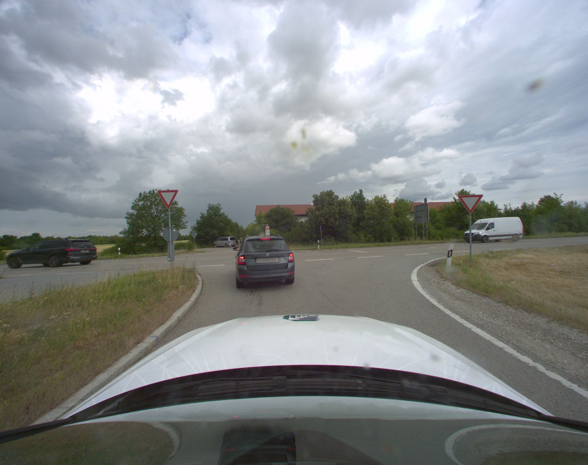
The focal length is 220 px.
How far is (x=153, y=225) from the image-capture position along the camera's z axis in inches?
1185

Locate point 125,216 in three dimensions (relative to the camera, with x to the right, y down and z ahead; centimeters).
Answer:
(-2274, -185, 2905)

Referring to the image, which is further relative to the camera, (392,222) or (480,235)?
(392,222)

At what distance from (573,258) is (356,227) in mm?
31195

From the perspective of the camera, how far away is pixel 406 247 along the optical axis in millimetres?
20308

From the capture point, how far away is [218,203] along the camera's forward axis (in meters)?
47.8

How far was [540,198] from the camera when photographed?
47093 mm

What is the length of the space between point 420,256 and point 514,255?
13.5 ft

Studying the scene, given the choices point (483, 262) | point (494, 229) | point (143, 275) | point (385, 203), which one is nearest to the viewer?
point (143, 275)

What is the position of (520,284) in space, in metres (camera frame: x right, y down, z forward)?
(5.90, 1.40, 5.84)

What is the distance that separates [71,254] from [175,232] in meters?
16.4

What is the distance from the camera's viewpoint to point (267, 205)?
6072cm

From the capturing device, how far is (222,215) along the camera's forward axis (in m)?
46.7

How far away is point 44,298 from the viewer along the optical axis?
4.59 meters

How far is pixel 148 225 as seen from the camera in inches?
1073

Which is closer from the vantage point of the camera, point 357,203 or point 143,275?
point 143,275

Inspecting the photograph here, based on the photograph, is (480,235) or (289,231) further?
(289,231)

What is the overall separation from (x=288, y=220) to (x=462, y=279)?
32504 millimetres

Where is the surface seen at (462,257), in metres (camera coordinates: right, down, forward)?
(6.90, 1.08, 9.25)

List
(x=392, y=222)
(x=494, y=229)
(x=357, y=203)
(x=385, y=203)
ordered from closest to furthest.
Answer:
1. (x=494, y=229)
2. (x=385, y=203)
3. (x=392, y=222)
4. (x=357, y=203)

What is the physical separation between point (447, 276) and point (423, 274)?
2.24ft

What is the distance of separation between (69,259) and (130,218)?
17596 millimetres

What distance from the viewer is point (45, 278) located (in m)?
9.07
